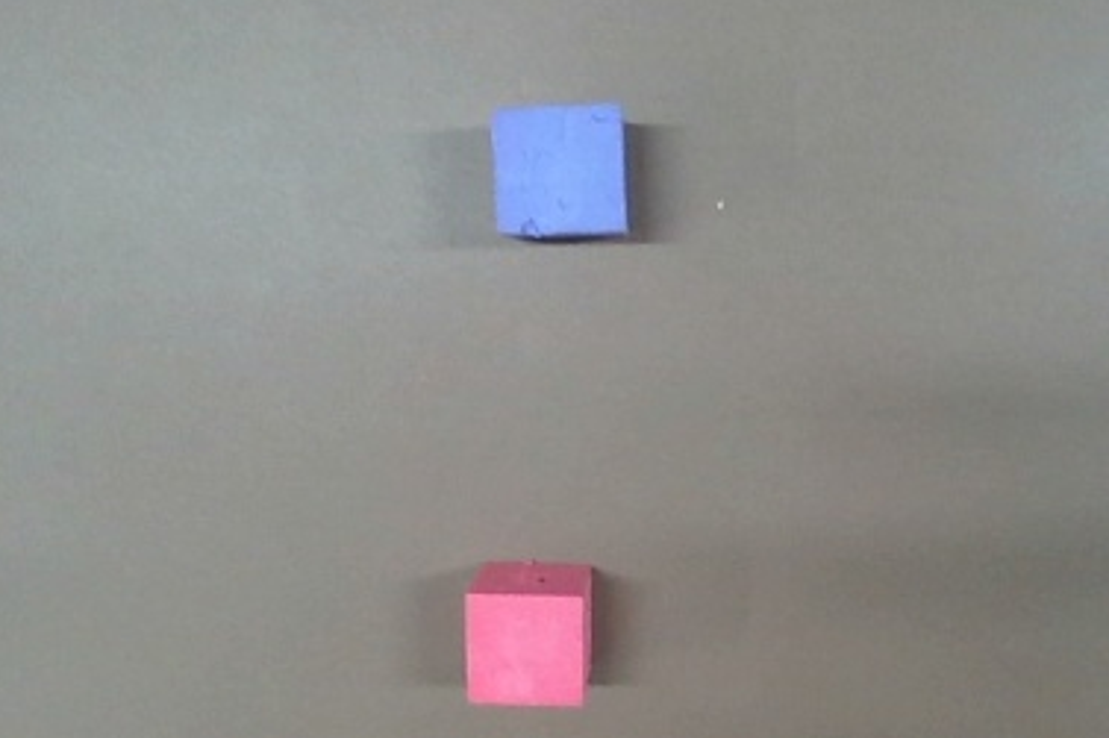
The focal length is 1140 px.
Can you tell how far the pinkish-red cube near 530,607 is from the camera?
0.579 metres

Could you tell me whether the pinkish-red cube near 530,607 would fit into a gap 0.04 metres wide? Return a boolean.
false

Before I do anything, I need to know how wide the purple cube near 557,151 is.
0.061 metres

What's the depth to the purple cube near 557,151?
0.540 metres

